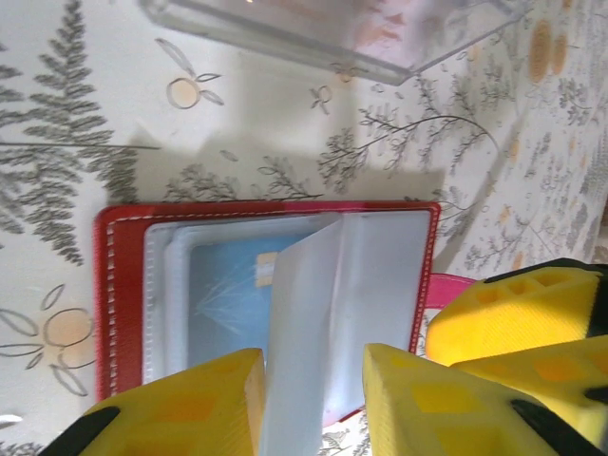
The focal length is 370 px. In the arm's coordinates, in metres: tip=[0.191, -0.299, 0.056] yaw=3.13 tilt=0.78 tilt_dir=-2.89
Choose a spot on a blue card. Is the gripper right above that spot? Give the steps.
Blue card: at (229, 304)
Where the gripper would land: (239, 317)
Gap right in the picture ≈ -0.003 m
Gap up in the picture ≈ 0.006 m
Picture right, in the arm's axes = (cos(yaw), sin(yaw)) = (cos(3.13), sin(3.13)) = (-1.000, 0.012)
Picture up, in the arm's axes = (-sin(yaw), cos(yaw)) = (-0.012, -1.000)
Move = gap right × picture right + gap up × picture up = -0.003 × (-1.000, 0.012) + 0.006 × (-0.012, -1.000) = (0.003, -0.006) m
New position = tip + move = (0.191, -0.299) + (0.003, -0.006) = (0.194, -0.305) m
Distance to move = √(0.003² + (-0.006)²) = 0.007 m
Lined up (within 0.02 m)? 0.007 < 0.02, so yes
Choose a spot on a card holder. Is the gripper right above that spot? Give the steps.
Card holder: at (105, 304)
Where the gripper would land: (239, 317)
Gap right in the picture ≈ -0.035 m
Gap up in the picture ≈ 0.016 m
Picture right, in the arm's axes = (cos(yaw), sin(yaw)) = (cos(3.13), sin(3.13)) = (-1.000, 0.012)
Picture up, in the arm's axes = (-sin(yaw), cos(yaw)) = (-0.012, -1.000)
Move = gap right × picture right + gap up × picture up = -0.035 × (-1.000, 0.012) + 0.016 × (-0.012, -1.000) = (0.035, -0.016) m
New position = tip + move = (0.191, -0.299) + (0.035, -0.016) = (0.226, -0.315) m
Distance to move = √(0.035² + (-0.016)²) = 0.038 m
Lined up (within 0.02 m)? 0.038 ≥ 0.02, so no
